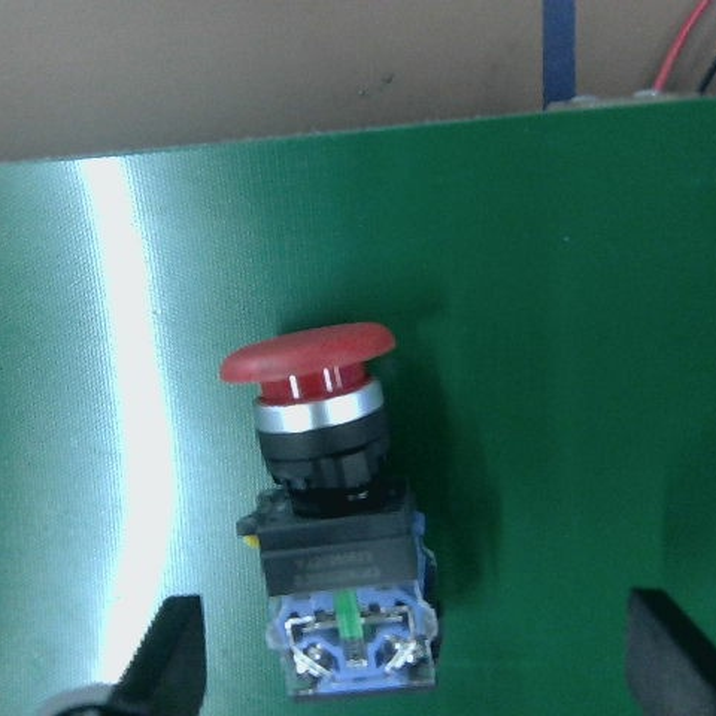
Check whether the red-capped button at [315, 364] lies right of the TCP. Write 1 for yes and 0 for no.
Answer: 0
